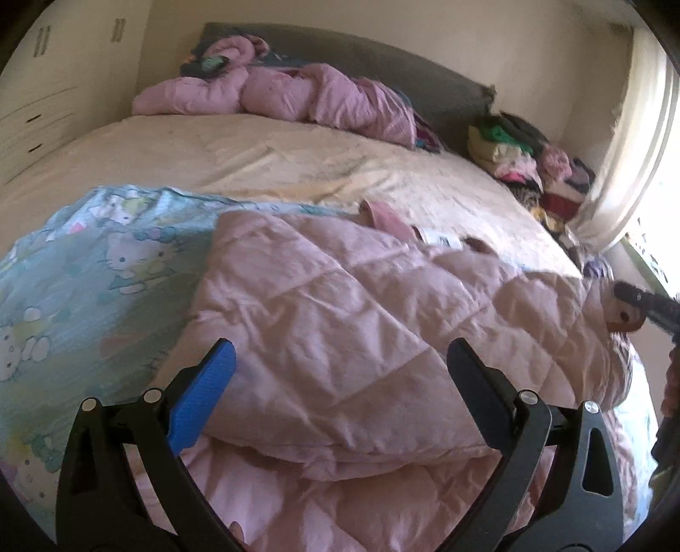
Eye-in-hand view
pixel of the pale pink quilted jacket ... x=353, y=323
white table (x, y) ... not in the image
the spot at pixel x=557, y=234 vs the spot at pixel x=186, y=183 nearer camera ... the spot at pixel x=186, y=183
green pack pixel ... no green pack in this image
